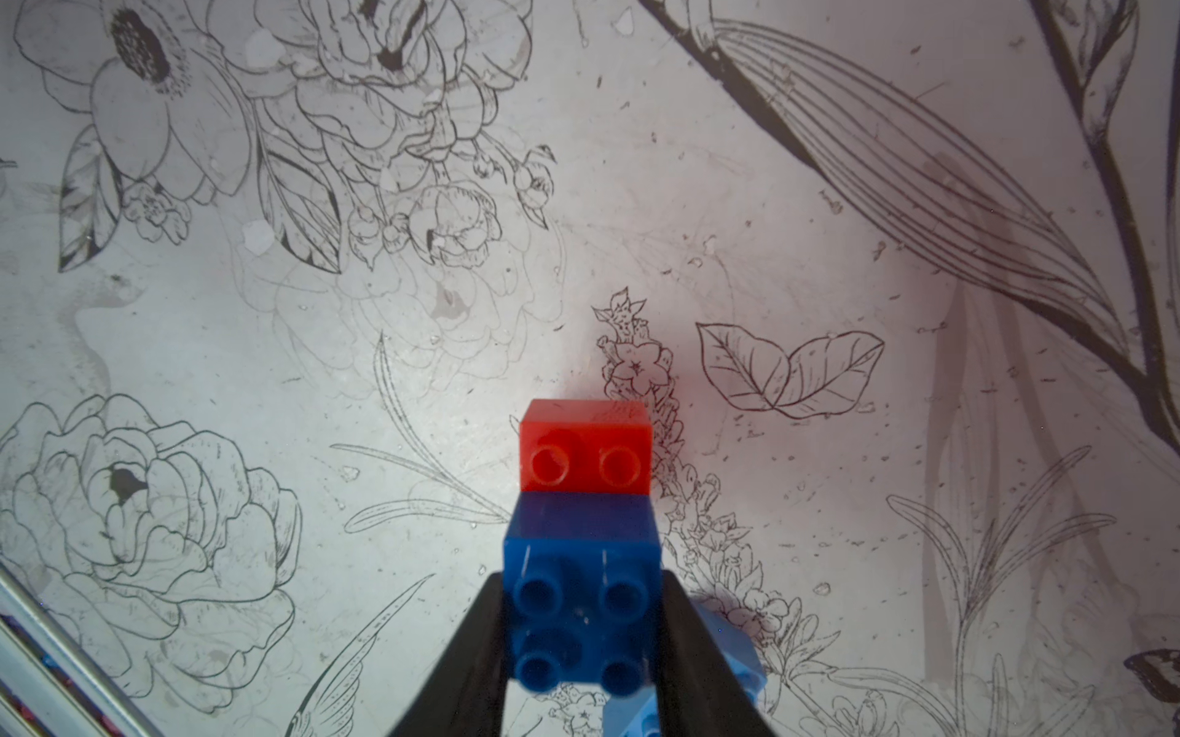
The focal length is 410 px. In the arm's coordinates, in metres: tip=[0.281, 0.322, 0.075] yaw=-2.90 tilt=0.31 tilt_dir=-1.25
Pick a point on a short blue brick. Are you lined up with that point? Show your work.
Short blue brick: pixel (579, 541)
Spot straight below the gripper: (583, 596)
Gap right in the image: about 0.000 m
Gap up in the image: about 0.020 m
Image right, in the arm's axes = (cos(yaw), sin(yaw)) = (cos(-2.90), sin(-2.90)) = (-0.971, -0.239)
Image up, in the arm's axes = (-sin(yaw), cos(yaw)) = (0.239, -0.971)
Move = gap right * image right + gap up * image up = 0.000 * (-0.971, -0.239) + 0.020 * (0.239, -0.971) = (0.005, -0.019) m
New position = tip + move = (0.281, 0.322) + (0.005, -0.019) = (0.286, 0.303) m
Length of the move = sqrt(0.005^2 + (-0.019)^2) = 0.01965 m
Lined up (within 0.02 m)? 0.01965 < 0.02, so yes
